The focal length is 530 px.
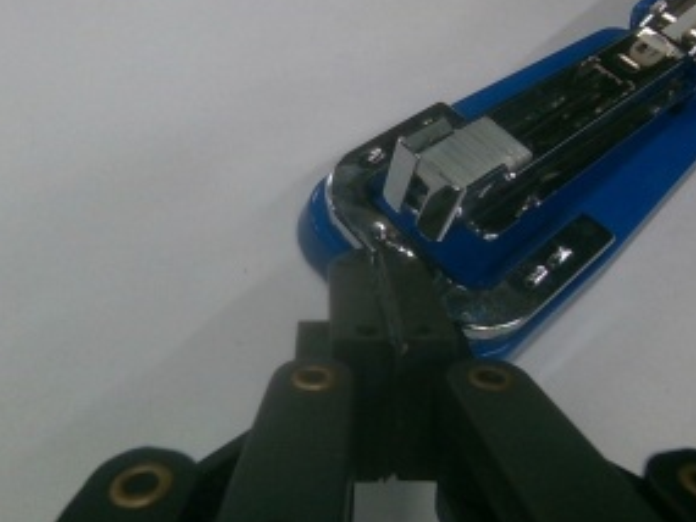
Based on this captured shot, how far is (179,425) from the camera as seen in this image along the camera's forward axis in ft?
0.33

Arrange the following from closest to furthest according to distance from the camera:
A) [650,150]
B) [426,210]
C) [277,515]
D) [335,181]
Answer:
[277,515] < [426,210] < [335,181] < [650,150]

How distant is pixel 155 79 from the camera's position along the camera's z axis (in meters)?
0.15

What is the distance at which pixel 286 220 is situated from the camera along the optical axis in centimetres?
12.9

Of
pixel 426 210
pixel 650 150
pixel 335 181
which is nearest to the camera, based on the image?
pixel 426 210

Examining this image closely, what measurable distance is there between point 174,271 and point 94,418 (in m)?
0.04

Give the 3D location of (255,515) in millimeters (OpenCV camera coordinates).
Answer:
(-9, 24, 48)

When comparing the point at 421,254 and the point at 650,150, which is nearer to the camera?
the point at 421,254

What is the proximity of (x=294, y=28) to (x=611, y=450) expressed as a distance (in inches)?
5.78

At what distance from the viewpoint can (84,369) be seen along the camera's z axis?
0.338 feet

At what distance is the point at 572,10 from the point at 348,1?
0.08 meters

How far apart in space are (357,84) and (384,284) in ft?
0.31

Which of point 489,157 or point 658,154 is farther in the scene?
point 658,154

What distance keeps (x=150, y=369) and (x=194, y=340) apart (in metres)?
0.01

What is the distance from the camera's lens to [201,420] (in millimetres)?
101

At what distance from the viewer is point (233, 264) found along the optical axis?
4.75 inches

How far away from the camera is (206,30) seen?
16.3 centimetres

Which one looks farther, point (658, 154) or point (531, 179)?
point (658, 154)

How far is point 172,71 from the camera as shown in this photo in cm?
15.2

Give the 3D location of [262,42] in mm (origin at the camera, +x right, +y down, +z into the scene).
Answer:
(-27, -68, 164)

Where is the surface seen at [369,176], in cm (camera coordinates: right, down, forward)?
(0.5, -1.8, 11.7)

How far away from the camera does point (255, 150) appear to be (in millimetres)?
140

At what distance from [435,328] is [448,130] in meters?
0.04
